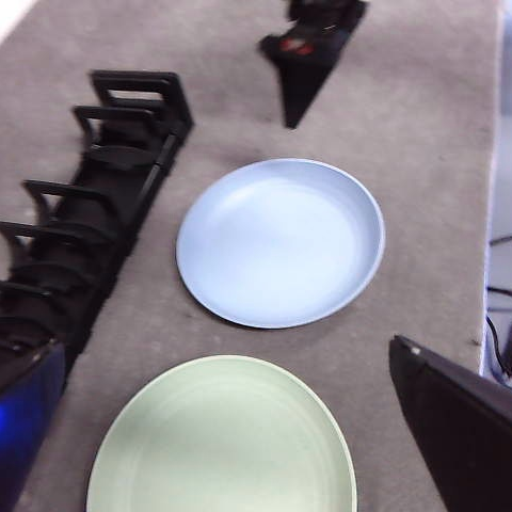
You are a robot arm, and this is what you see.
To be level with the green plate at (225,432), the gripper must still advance 8.2 in.
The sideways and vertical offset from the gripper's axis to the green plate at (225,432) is 0.1 in left and 8.0 in down.
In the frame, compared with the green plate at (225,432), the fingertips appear higher.
